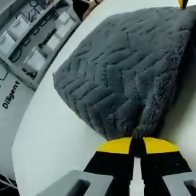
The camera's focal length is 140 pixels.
Which of pixel (60, 170) and the grey plush towel seen at (127, 71) is the camera farther from? -> pixel (60, 170)
Give me the range from the camera to pixel (28, 11). A rough figure will do. -> around 234 centimeters
Give me the depth of pixel (28, 0). A rough figure will do. -> around 230 centimeters
Please tell me the depth of pixel (44, 5) as seen from the camera. A rough figure will do. -> around 253 centimeters
what depth is pixel (111, 58) at
A rough figure will do. -> around 16 centimeters
What's the distance to pixel (170, 84) from the camera position? A rough figure will do. -> around 11 centimeters
Let me know the depth of pixel (170, 117). A rough figure will do. -> around 14 centimeters
